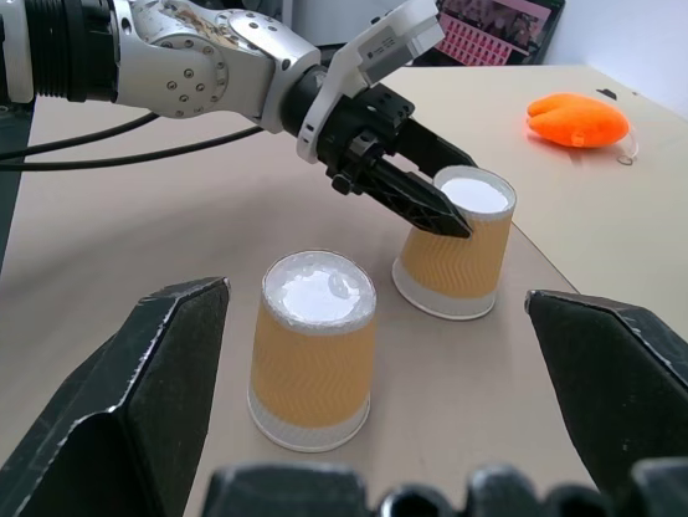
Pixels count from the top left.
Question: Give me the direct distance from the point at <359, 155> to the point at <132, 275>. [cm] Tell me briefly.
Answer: Straight line: 17.1 centimeters.

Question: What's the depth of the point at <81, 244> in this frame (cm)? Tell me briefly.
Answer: The point at <81, 244> sits about 34.8 centimeters away.

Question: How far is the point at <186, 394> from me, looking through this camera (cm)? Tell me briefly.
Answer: About 7.5 centimeters from the camera.

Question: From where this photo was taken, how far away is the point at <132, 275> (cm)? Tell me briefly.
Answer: Maybe 33.1 centimeters.

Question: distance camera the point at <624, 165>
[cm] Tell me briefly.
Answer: It's about 55.2 centimeters away.

